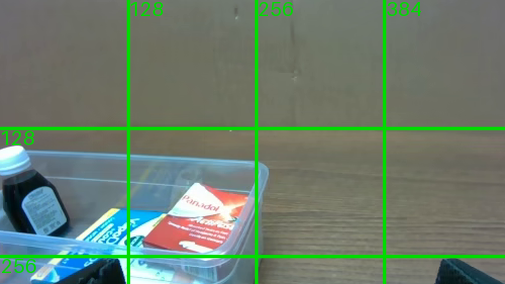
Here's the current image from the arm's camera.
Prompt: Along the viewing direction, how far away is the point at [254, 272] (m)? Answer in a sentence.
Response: Measured from the camera, the point at [254, 272] is 0.31 m away.

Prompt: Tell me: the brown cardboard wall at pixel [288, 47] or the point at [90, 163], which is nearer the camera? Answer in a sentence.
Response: Out of the brown cardboard wall at pixel [288, 47] and the point at [90, 163], closest to the camera is the point at [90, 163].

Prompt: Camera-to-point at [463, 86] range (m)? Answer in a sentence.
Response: From the viewpoint of this photo, the point at [463, 86] is 0.54 m away.

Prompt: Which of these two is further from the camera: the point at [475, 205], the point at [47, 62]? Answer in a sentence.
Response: Between the point at [475, 205] and the point at [47, 62], the greater distance from the camera belongs to the point at [47, 62].

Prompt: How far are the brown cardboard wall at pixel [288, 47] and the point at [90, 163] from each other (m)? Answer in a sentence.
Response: Between the brown cardboard wall at pixel [288, 47] and the point at [90, 163], the distance is 0.38 m.

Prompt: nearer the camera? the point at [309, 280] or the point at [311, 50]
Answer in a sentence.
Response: Out of the point at [309, 280] and the point at [311, 50], closest to the camera is the point at [309, 280].

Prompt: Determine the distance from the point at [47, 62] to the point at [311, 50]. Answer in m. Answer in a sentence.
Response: From the point at [47, 62] to the point at [311, 50] it is 0.55 m.

